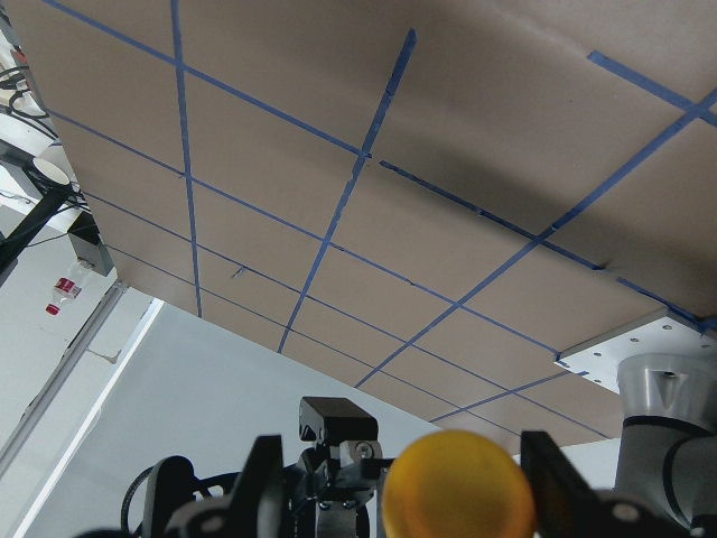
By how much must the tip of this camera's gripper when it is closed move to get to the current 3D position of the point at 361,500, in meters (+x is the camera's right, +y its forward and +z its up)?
(-0.012, 0.102, -0.059)

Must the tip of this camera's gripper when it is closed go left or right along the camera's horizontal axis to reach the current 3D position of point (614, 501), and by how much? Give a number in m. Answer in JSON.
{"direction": "right", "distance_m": 0.042}

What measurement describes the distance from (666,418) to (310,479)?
62.1 cm

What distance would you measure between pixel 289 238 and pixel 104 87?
346 mm

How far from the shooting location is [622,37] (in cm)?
40.3

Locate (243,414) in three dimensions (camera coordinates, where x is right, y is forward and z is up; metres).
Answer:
(-0.486, 2.161, -0.601)

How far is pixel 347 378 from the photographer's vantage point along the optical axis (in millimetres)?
1440

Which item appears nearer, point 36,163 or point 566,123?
point 566,123

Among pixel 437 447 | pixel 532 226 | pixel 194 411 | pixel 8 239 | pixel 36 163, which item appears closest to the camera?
pixel 437 447

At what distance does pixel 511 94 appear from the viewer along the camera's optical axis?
484 mm

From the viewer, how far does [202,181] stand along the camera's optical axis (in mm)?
820

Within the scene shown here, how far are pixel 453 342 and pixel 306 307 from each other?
0.321m

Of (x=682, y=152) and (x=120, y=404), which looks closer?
(x=682, y=152)

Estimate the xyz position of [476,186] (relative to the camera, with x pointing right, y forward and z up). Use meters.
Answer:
(0.135, 0.606, 0.096)

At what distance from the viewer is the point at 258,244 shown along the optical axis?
0.944 meters

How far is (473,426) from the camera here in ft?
4.564

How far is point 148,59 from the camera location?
0.624m

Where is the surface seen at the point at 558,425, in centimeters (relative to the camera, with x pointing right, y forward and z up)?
(43.9, 115.6, -34.7)

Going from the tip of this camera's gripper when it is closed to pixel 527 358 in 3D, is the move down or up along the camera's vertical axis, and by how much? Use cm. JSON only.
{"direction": "down", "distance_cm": 10.2}

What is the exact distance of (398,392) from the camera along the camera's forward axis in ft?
4.540

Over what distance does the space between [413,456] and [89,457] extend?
95.45 inches

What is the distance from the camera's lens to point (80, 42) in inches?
25.30

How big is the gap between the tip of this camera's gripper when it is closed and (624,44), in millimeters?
392

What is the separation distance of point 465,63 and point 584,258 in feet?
0.995

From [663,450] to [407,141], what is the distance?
51.4 centimetres

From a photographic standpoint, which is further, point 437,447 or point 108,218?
point 108,218

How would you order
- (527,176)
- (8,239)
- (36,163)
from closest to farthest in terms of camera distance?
(527,176), (36,163), (8,239)
